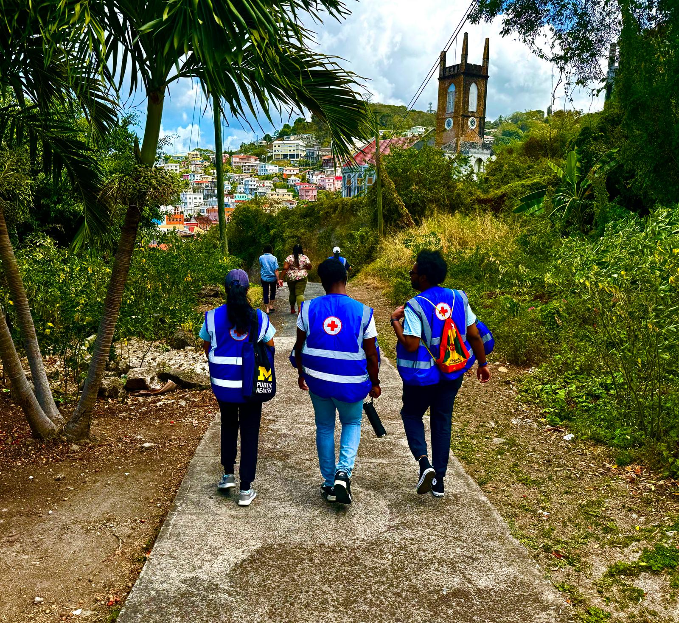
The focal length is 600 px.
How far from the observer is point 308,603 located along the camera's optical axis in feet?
9.96

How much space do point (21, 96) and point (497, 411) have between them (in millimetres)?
5493

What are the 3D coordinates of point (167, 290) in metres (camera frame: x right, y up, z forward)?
(-2.85, 0.35, 9.88)

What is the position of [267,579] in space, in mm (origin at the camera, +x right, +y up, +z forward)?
(-390, -1456, 3234)

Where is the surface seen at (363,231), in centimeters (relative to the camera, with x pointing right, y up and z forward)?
(103, 349, 2600)

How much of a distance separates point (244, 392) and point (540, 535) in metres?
2.14

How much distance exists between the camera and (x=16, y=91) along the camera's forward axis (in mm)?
4914

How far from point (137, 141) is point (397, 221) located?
2154cm

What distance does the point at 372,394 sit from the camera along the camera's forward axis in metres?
4.09

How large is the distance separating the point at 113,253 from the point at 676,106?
7.25 meters

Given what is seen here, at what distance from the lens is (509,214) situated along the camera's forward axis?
62.3 feet

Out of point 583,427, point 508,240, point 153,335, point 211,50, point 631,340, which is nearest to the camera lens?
point 211,50

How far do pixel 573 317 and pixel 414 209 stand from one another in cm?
1910

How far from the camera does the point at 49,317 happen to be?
6270 millimetres

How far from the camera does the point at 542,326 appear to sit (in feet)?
27.8

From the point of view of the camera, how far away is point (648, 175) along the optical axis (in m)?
8.33

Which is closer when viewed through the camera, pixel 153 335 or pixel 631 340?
pixel 631 340

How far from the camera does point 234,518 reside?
3.94 metres

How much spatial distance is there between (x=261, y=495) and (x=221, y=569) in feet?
3.27

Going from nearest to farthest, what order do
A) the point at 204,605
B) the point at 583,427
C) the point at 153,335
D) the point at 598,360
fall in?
the point at 204,605 < the point at 583,427 < the point at 598,360 < the point at 153,335

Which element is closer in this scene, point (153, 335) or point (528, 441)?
point (528, 441)

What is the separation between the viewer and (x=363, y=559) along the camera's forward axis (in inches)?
136
